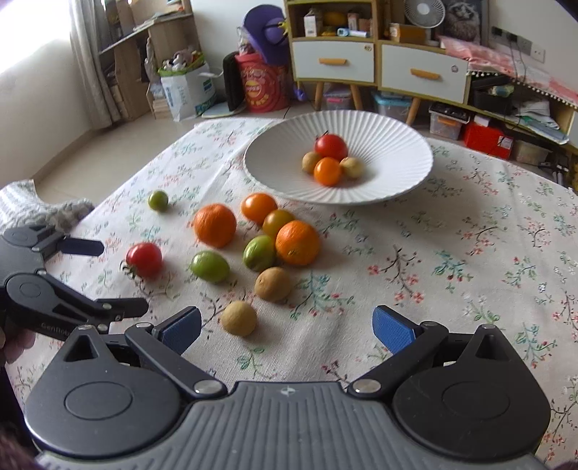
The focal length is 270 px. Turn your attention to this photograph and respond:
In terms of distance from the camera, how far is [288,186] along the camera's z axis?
0.27m

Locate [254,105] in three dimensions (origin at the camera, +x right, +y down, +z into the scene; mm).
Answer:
(-178, -761, 1317)

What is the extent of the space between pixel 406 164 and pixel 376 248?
0.11m

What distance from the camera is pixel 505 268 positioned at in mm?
196

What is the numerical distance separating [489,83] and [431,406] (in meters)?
1.20

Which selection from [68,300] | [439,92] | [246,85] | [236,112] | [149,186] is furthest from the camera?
[236,112]

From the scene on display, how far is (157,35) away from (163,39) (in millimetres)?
58

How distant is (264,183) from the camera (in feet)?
0.83

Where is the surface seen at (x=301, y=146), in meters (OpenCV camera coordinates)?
(0.019, -0.130, 0.335)

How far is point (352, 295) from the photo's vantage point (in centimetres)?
20.7

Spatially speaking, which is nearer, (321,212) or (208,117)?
(321,212)

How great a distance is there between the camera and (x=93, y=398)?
0.137 ft

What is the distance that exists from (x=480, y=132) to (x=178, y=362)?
4.184ft

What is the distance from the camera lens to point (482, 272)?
200 millimetres

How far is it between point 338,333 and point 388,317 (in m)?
0.09

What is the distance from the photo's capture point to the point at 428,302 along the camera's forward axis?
0.633 feet

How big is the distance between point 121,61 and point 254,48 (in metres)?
1.26

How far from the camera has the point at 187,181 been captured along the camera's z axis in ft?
1.17

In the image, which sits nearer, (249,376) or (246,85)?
(249,376)

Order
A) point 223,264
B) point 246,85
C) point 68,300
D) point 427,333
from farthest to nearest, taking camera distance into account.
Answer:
point 246,85 → point 223,264 → point 68,300 → point 427,333

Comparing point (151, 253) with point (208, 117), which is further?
point (208, 117)

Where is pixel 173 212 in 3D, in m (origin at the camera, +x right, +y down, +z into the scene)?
(-0.140, -0.042, 0.312)

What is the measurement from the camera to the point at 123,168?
3.956 ft
